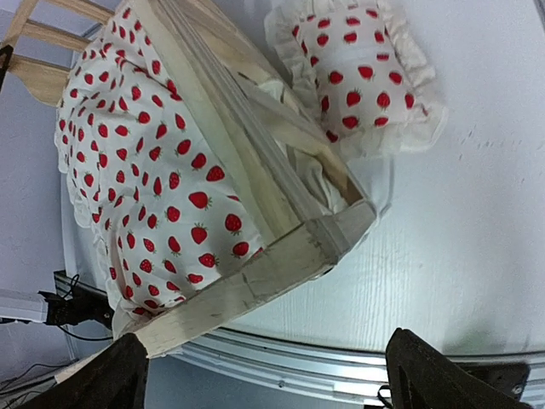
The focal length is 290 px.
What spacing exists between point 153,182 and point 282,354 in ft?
1.04

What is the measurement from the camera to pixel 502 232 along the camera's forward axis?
286mm

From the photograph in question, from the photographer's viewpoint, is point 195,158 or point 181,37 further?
point 195,158

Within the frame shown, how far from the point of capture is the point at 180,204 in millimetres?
271

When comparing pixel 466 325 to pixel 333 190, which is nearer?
pixel 333 190

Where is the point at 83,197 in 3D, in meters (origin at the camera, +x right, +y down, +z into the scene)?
(-0.284, -0.013, 0.394)

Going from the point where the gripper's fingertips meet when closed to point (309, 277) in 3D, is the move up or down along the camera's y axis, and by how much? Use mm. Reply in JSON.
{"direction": "up", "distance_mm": 28}

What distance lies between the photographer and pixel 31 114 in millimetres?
611

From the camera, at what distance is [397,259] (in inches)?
13.75

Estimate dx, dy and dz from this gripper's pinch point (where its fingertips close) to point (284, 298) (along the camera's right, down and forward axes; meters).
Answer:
(0.026, 0.087, 0.325)

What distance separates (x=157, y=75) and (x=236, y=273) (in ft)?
0.86

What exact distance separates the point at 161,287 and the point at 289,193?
0.27 meters

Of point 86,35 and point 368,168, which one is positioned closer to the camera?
point 368,168

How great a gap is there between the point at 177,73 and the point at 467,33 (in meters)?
0.40

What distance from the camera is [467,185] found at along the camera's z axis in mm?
306

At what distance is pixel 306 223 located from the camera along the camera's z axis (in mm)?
94

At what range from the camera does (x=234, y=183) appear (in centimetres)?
10.5

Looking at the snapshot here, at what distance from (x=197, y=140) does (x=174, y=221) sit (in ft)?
0.27

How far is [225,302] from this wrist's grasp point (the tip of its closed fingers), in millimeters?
24

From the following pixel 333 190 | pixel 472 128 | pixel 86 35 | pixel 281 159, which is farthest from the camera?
pixel 86 35

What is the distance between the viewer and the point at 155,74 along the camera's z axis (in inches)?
10.99

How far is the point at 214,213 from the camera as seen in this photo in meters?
0.27

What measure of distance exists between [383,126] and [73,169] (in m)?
0.43

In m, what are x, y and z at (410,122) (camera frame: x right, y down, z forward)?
(0.169, -0.098, 0.309)

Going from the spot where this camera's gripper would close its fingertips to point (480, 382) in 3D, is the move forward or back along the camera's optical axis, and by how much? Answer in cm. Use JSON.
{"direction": "back", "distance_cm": 4.0}

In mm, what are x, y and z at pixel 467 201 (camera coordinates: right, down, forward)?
(251, -5, 307)

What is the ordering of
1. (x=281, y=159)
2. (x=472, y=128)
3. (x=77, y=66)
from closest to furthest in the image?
(x=281, y=159), (x=472, y=128), (x=77, y=66)
